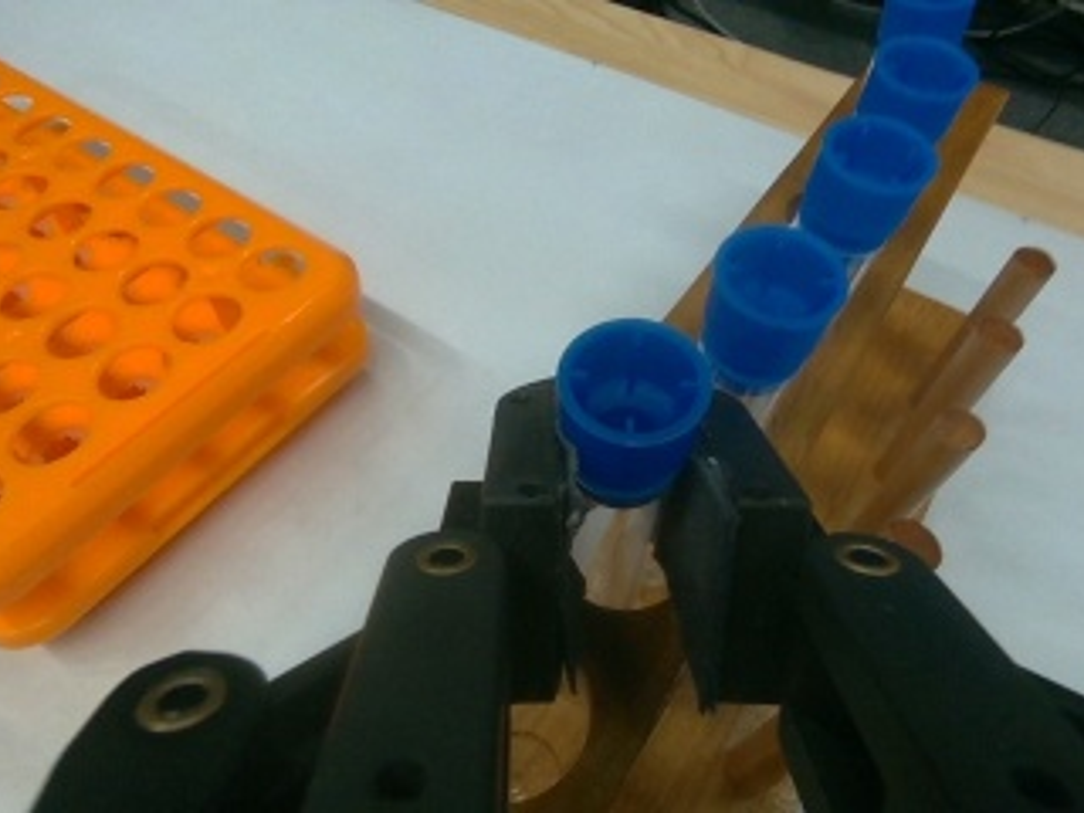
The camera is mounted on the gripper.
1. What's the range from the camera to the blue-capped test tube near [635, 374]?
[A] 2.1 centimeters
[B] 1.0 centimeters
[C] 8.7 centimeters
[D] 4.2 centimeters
[C]
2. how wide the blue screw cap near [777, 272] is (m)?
0.012 meters
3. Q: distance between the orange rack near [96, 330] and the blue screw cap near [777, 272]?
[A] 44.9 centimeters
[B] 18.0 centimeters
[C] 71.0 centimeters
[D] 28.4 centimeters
[B]
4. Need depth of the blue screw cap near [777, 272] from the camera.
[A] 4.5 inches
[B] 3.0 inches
[B]
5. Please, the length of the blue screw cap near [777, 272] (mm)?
17 millimeters
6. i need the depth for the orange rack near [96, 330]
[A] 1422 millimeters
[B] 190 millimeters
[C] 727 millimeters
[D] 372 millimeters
[B]
